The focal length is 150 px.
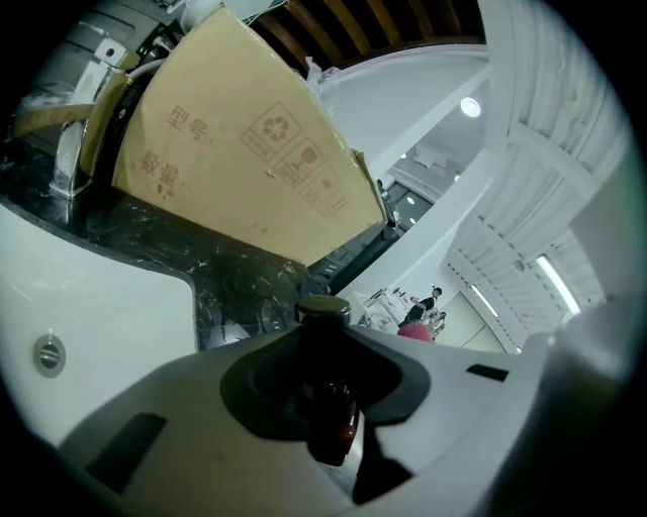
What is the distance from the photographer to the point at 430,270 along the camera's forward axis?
348.1 cm

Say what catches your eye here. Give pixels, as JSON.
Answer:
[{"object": "dark soap dispenser", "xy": [326, 405]}]

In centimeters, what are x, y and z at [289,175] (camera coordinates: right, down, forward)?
(-4.7, -12.1, 21.8)

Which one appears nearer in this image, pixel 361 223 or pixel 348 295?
pixel 361 223

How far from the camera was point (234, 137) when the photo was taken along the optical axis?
149 mm

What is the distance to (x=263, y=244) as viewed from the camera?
31.7cm

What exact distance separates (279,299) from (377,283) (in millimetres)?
1105

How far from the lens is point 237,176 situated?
189mm

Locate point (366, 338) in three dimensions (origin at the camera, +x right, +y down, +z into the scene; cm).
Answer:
(2.6, 4.8, 7.7)

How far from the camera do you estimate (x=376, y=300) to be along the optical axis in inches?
34.93

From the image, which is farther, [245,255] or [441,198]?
[441,198]

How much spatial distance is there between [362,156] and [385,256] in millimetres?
1125

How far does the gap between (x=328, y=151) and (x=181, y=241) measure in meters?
0.251

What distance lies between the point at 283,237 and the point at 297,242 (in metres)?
0.043

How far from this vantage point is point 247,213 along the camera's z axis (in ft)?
0.799

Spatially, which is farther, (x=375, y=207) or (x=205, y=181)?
(x=375, y=207)

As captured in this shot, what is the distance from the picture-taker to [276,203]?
0.250 meters

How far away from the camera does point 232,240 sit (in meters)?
0.262
